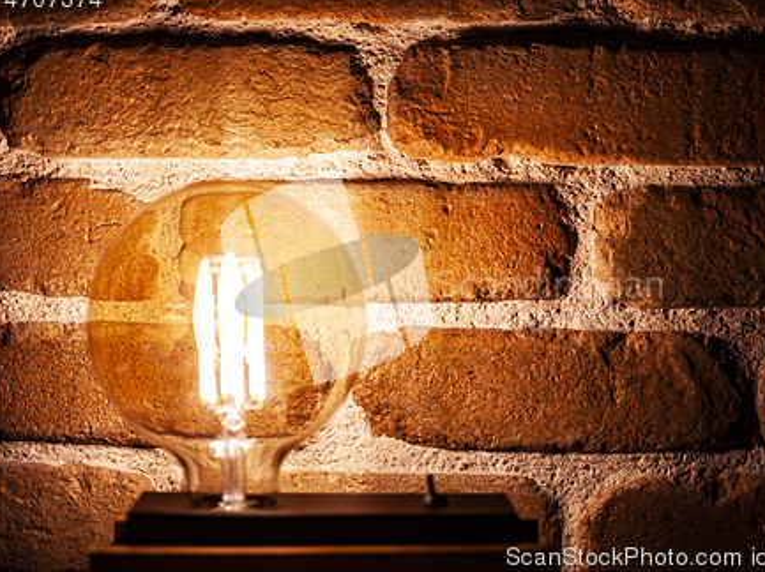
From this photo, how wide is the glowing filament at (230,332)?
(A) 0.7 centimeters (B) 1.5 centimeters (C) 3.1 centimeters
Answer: C
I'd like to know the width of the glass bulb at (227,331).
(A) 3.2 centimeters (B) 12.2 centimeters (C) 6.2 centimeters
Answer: B
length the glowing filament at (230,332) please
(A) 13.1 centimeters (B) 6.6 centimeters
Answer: B
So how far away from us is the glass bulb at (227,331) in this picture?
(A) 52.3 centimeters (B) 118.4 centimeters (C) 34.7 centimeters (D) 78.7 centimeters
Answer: C
